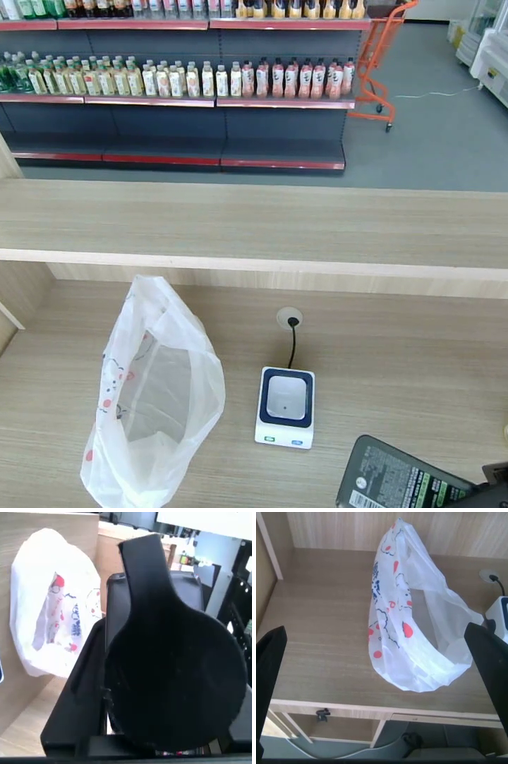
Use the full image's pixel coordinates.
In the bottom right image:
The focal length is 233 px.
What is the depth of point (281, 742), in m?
1.05
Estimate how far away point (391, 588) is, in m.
0.43
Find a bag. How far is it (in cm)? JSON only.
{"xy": [410, 638], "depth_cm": 38.9}
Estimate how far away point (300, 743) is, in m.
1.05
